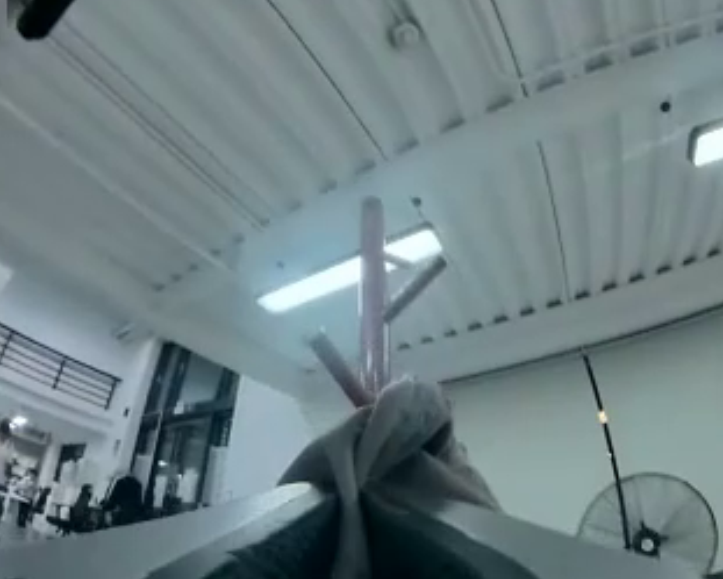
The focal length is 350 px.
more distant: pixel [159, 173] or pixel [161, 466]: Pixel [161, 466].
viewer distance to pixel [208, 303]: 3.19 meters.
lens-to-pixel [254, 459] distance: 4.65 meters.
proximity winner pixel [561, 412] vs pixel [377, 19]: Pixel [377, 19].
